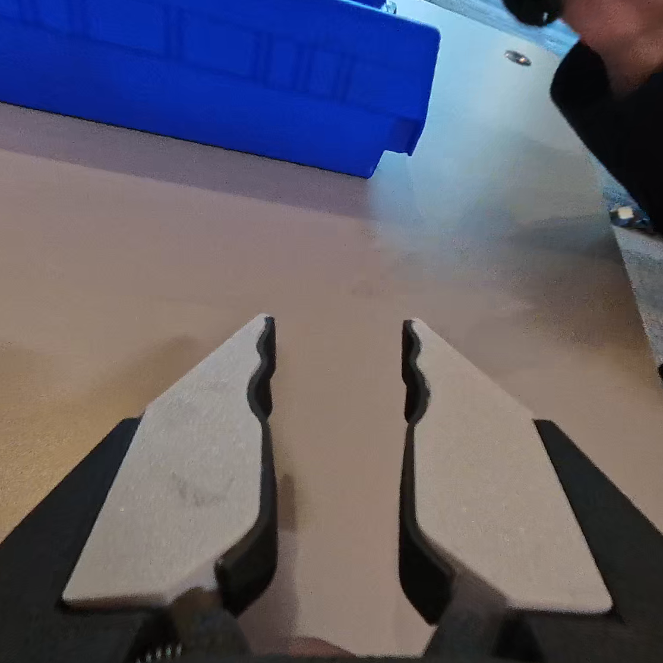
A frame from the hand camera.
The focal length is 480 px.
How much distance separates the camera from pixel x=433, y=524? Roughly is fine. approximately 7 centimetres
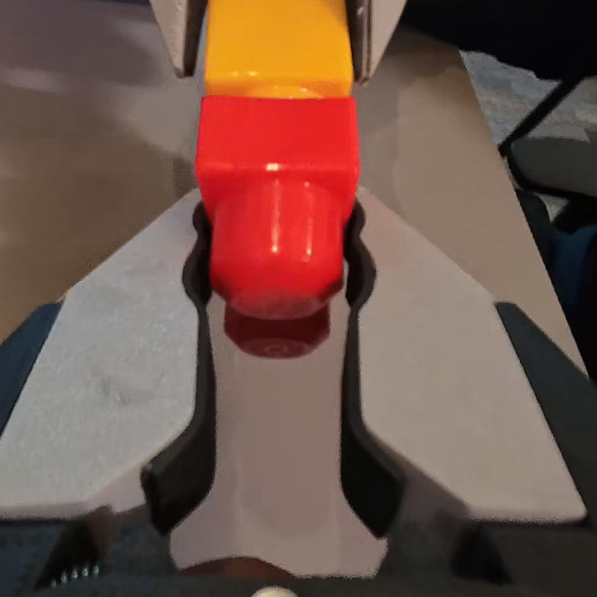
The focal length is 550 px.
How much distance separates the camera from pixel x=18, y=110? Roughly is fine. approximately 21 centimetres
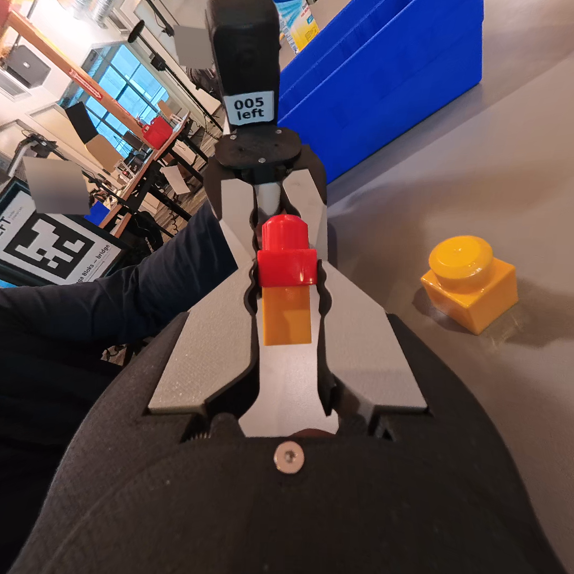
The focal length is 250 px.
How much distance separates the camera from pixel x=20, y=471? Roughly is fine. approximately 28 centimetres
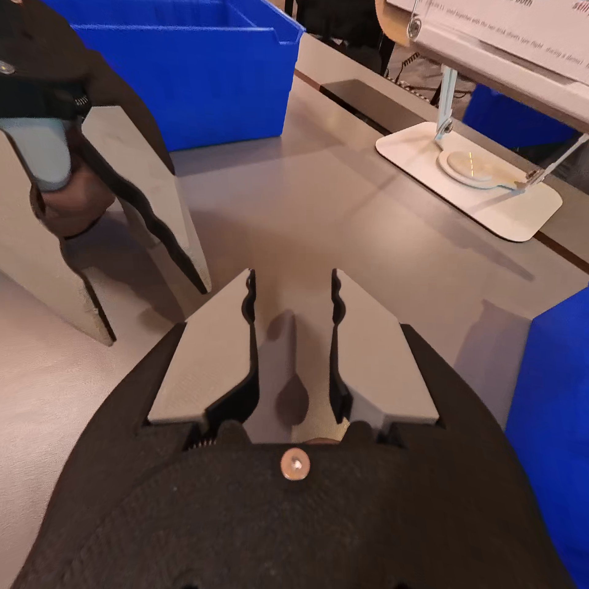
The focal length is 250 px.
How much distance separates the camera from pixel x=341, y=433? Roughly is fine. approximately 16 centimetres
